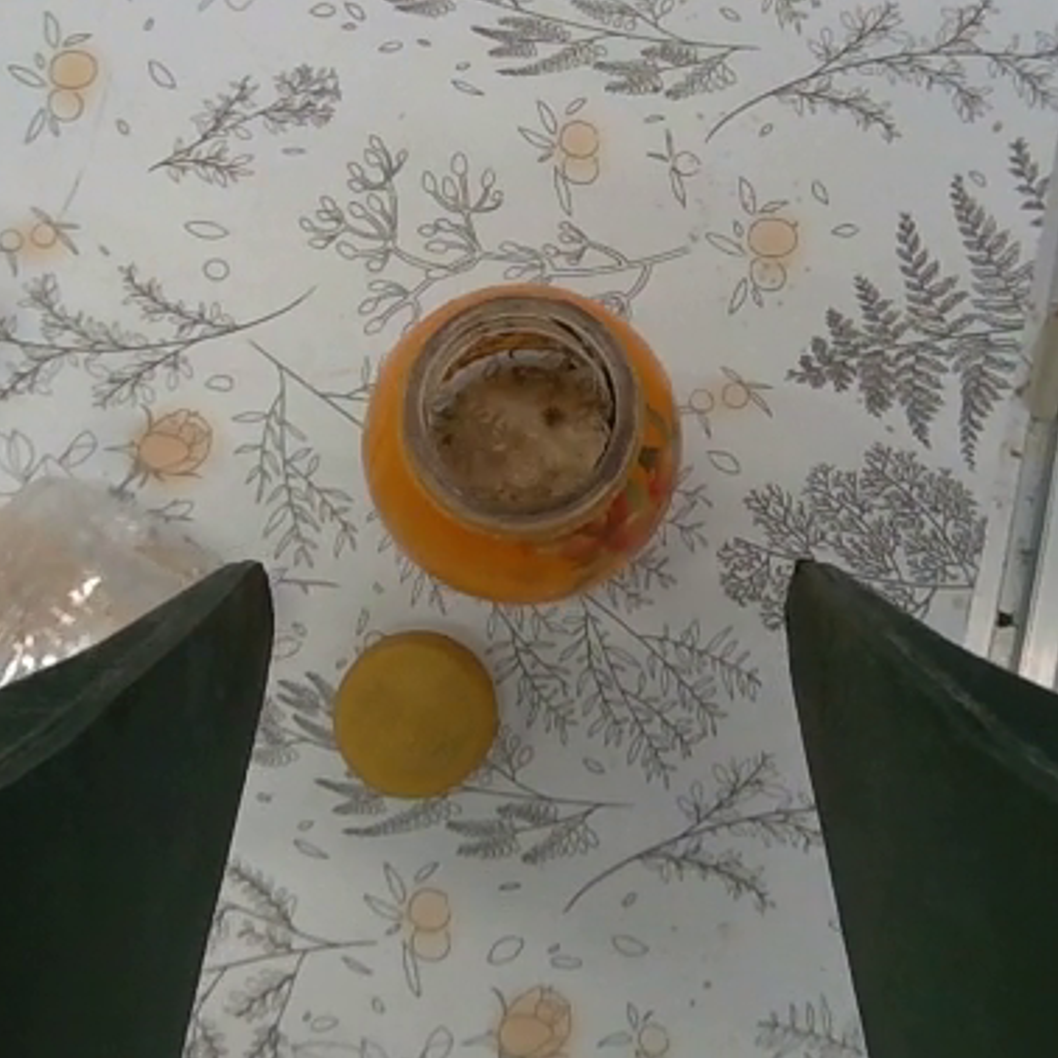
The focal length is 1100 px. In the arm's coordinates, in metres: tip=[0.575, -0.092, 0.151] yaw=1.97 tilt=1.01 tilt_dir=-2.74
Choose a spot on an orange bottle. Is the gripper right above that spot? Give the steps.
Orange bottle: pixel (522, 432)
Spot straight below the gripper: (531, 590)
Error right in the image ≈ -0.002 m
Error up in the image ≈ 0.025 m
Image right, in the arm's axes = (cos(yaw), sin(yaw)) = (cos(1.97), sin(1.97)) = (-0.389, 0.921)
Image up, in the arm's axes = (-sin(yaw), cos(yaw)) = (-0.921, -0.389)
Move = error right · image right + error up · image up = -0.002 · (-0.389, 0.921) + 0.025 · (-0.921, -0.389) = (-0.022, -0.012) m
New position = tip + move = (0.575, -0.092) + (-0.022, -0.012) = (0.553, -0.104) m
Distance to move = √((-0.022)² + (-0.012)²) = 0.025 m
Lined up (within 0.02 m)? 0.025 ≥ 0.02, so no
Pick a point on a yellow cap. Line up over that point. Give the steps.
Yellow cap: pixel (415, 712)
Spot straight below the gripper: (531, 590)
Error right in the image ≈ -0.029 m
Error up in the image ≈ -0.029 m
Image right, in the arm's axes = (cos(yaw), sin(yaw)) = (cos(1.97), sin(1.97)) = (-0.389, 0.921)
Image up, in the arm's axes = (-sin(yaw), cos(yaw)) = (-0.921, -0.389)
Move = error right · image right + error up · image up = -0.029 · (-0.389, 0.921) + (-0.029) · (-0.921, -0.389) = (0.038, -0.015) m
New position = tip + move = (0.575, -0.092) + (0.038, -0.015) = (0.613, -0.107) m
Distance to move = √(0.038² + (-0.015)²) = 0.041 m
Lined up before moving (within 0.02 m)? 0.041 ≥ 0.02, so no
